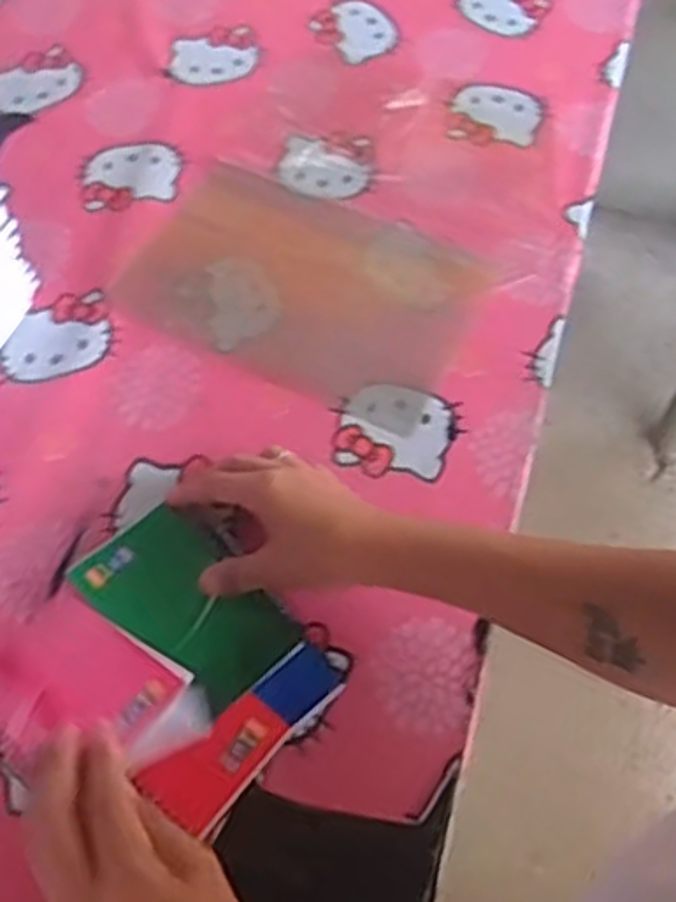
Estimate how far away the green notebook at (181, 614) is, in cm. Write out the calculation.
Endpoints: (115, 534), (262, 680)
Physical span ≈ 12.6 cm
Span in the image = sqrt((262 - 115)^2 + (680 - 534)^2) = 207 px
Focal length ≈ 990 px
Distance = focal length * physical span / span in the image = 990 * 12.6 / 207 = 60.3 cm
